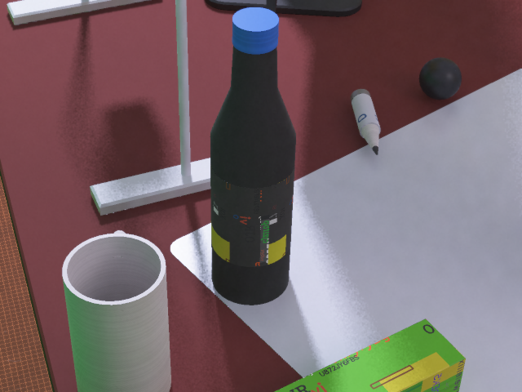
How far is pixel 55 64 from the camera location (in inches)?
42.39

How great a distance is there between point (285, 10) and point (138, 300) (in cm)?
55.1

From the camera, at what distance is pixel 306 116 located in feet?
3.342

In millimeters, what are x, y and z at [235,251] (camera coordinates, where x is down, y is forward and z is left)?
(40, 797, 19)

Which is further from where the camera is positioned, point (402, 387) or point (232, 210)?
point (232, 210)

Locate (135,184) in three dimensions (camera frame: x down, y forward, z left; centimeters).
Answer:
(-0.9, 91.8, 10.5)

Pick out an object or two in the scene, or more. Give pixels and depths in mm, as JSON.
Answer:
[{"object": "bottle", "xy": [252, 169], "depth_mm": 745}, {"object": "marker", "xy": [366, 118], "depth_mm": 986}]

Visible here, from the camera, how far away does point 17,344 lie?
182.6cm

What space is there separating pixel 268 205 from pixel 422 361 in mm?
150

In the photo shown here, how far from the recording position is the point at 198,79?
3.482 feet

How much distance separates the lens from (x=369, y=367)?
0.733 meters

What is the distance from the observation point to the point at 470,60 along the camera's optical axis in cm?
109.8

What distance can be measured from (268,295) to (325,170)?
0.556 feet

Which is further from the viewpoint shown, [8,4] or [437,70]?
[8,4]

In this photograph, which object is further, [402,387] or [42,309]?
[42,309]

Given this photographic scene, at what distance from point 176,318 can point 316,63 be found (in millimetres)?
369

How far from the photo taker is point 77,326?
0.699 m

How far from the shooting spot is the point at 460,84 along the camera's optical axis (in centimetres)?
102.9
